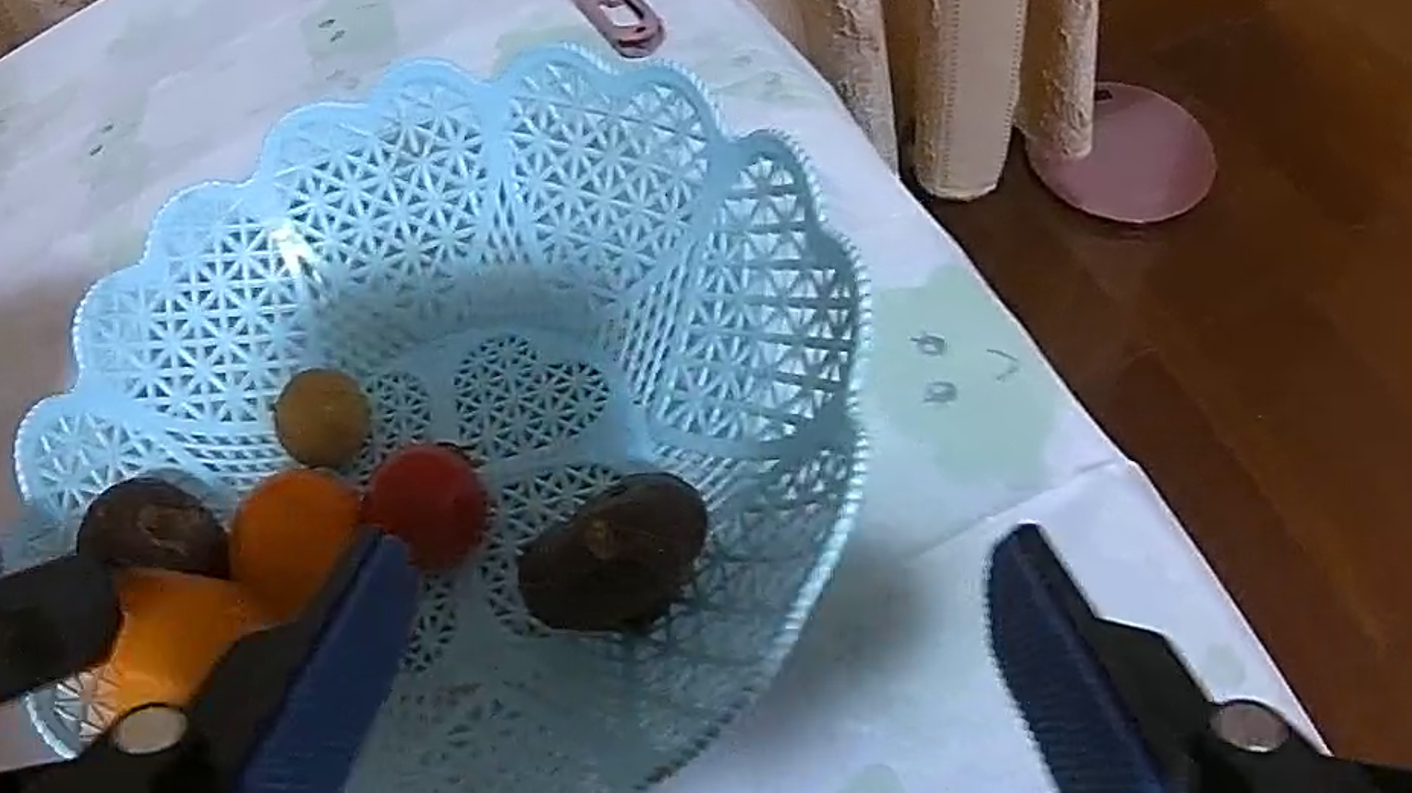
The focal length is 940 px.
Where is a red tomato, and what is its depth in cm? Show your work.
Pixel: (425, 493)
Opposite edges: (382, 461), (477, 542)
Apparent size = √((477 − 382)² + (542 − 461)²) = 125 px
Physical size ≈ 2.9 cm
Distance from the camera = focal length × physical size ÷ apparent size = 940 × 2.9 ÷ 125 = 21.8 cm
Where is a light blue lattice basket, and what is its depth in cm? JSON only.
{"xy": [552, 273], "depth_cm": 25.6}
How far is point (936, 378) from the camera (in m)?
0.22
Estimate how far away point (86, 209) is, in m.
0.35
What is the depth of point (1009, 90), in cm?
102.1
